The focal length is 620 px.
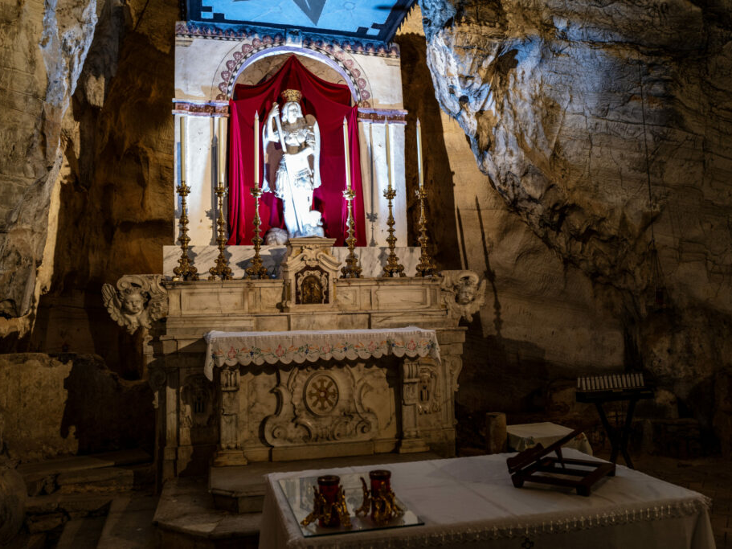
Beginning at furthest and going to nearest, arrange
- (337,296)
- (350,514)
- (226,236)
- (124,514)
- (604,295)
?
(604,295) > (226,236) > (337,296) > (124,514) > (350,514)

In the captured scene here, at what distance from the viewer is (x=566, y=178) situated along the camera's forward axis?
895 cm

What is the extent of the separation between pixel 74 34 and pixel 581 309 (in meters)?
8.23

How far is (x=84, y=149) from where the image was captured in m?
10.1

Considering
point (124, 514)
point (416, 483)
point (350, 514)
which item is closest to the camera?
point (350, 514)

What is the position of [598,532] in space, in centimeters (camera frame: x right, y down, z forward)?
(105, 117, 282)

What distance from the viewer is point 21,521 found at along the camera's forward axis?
6125 mm

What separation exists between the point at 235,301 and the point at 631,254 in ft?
18.7

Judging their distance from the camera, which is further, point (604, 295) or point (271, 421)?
point (604, 295)

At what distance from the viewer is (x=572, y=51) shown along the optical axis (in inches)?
344

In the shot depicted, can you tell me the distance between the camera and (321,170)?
8.89m

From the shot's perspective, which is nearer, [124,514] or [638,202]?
[124,514]

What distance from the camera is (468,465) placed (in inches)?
141

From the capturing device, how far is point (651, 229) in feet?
28.1

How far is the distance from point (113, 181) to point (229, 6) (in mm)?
5545

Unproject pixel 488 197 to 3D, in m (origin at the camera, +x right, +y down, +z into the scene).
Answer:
(2.13, -1.35, 10.84)

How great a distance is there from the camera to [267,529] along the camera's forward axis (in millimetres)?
3207

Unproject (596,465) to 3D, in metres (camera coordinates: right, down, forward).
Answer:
(1.22, 1.01, 3.29)

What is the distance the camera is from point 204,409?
6220 millimetres

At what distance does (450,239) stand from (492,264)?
3.03 feet

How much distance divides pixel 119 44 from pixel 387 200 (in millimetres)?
6204

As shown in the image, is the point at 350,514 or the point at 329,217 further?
the point at 329,217

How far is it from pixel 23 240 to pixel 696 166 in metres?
8.36
